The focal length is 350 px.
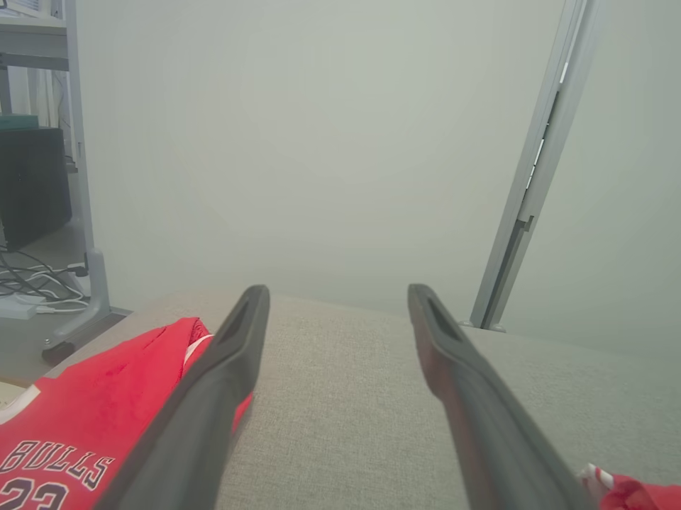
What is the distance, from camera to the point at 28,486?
179mm

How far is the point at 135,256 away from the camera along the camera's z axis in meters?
0.852

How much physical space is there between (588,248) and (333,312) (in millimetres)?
560

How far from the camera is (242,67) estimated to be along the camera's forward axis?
25.86 inches

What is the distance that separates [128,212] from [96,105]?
0.771 feet

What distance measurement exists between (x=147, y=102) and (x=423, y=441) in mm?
777

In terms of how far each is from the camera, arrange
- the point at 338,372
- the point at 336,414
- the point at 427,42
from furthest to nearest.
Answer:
the point at 427,42 > the point at 338,372 > the point at 336,414

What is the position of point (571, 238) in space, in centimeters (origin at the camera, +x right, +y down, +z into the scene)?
(46.7, -3.3, 69.9)

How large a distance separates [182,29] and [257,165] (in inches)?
11.24

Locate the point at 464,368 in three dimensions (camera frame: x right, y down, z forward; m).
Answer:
(0.026, 0.024, 0.074)

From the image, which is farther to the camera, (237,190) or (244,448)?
(237,190)

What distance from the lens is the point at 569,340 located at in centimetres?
76.7

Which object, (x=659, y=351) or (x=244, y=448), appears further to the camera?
(x=659, y=351)

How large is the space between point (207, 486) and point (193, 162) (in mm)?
775

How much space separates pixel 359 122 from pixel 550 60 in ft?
1.166

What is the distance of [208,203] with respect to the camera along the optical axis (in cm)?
77.4

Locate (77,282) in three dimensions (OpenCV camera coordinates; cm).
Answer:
(-93.6, 10.0, 123.4)

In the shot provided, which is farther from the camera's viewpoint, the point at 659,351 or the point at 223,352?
the point at 659,351

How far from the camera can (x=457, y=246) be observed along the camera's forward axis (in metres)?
0.730

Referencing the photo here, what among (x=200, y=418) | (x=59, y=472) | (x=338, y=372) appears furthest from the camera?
(x=338, y=372)

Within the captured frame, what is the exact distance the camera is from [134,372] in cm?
30.3

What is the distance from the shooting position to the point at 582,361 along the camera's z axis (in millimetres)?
441

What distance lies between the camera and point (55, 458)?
19.9 centimetres
